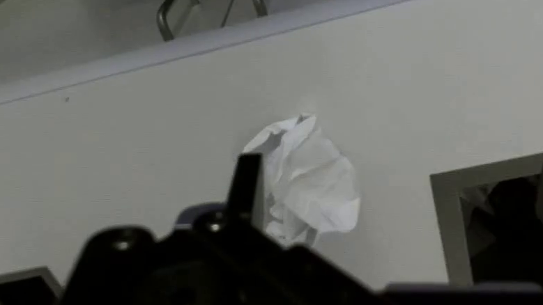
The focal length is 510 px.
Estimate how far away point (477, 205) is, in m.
0.371
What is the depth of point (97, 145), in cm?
34.2
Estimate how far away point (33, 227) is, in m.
0.383
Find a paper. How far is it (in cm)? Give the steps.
Position in the image: (314, 199)
Endpoints: (288, 119), (318, 233)
Size in pixels = √((318 - 288)² + (233 - 119)²) = 118 px
True size ≈ 7.4 cm
Distance from the camera = focal length · true size / size in pixels = 510 · 7.4 / 118 = 32.0 cm
